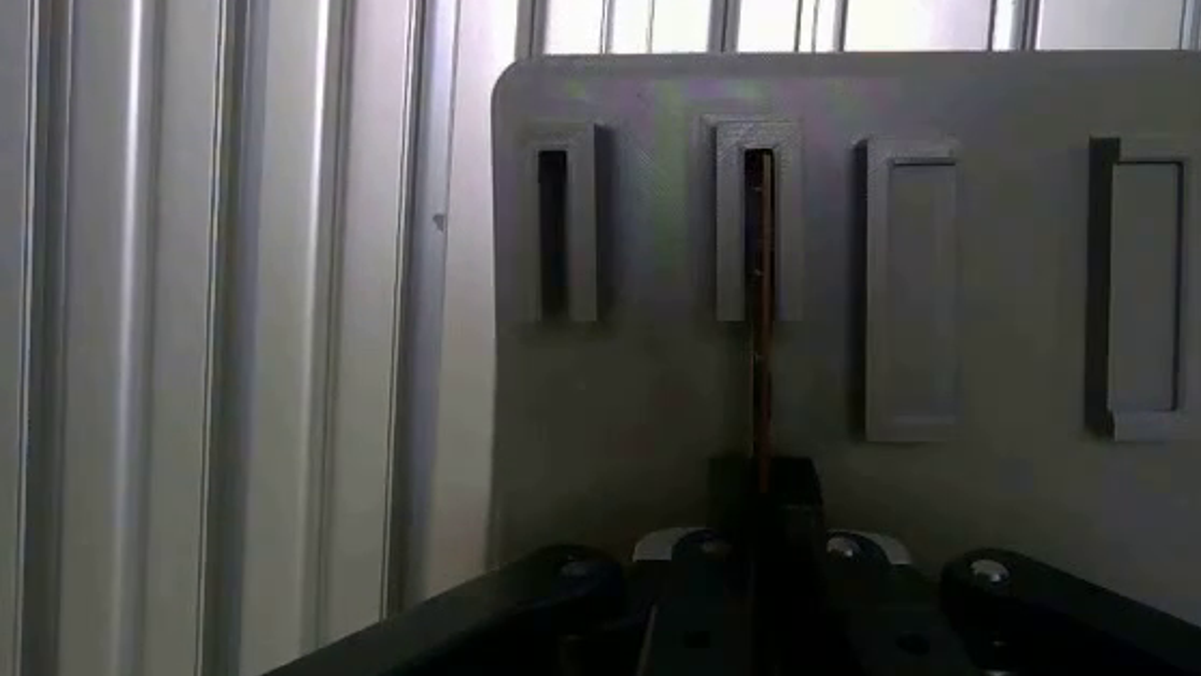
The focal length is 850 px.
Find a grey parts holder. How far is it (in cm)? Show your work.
Pixel: (939, 326)
Edges: (935, 54), (935, 565)
Apparent size = 565 - 54 = 511 px
True size ≈ 10.2 cm
Depth = focal length × true size / apparent size = 850 × 10.2 / 511 = 17.0 cm
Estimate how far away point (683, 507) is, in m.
0.172
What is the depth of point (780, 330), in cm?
16.8
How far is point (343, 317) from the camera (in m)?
0.178
